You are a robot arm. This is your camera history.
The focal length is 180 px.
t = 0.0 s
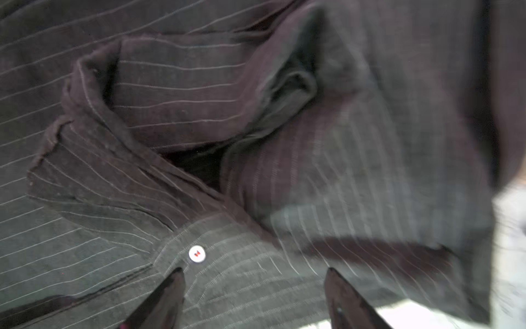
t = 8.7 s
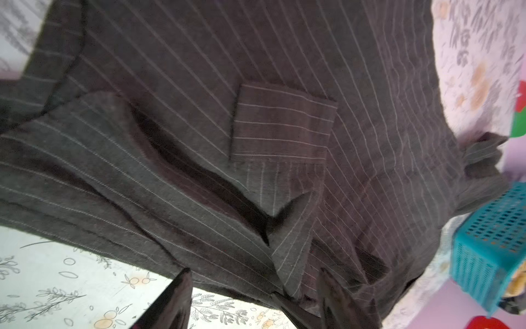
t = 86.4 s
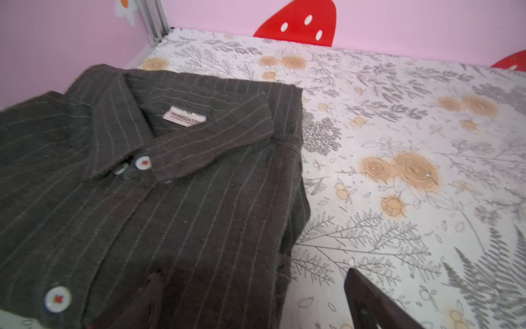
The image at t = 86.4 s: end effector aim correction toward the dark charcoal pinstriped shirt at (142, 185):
81 mm left, 20 mm up
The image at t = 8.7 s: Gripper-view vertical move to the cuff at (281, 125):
Up
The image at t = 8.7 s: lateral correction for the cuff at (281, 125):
Right
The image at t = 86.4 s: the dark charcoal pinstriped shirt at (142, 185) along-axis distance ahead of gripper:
55 mm
